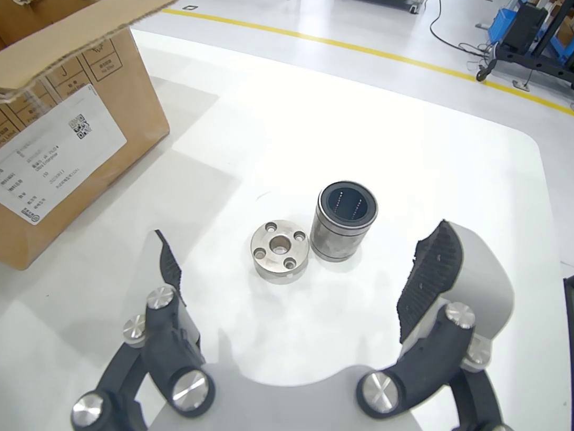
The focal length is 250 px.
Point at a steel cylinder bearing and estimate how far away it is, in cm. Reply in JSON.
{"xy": [342, 226], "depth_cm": 20.1}
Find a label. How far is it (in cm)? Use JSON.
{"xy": [48, 160], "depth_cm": 22.4}
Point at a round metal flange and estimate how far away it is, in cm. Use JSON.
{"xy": [279, 257], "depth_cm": 23.3}
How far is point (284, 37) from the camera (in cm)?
195.9
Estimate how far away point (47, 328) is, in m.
0.22
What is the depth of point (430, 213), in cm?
29.2
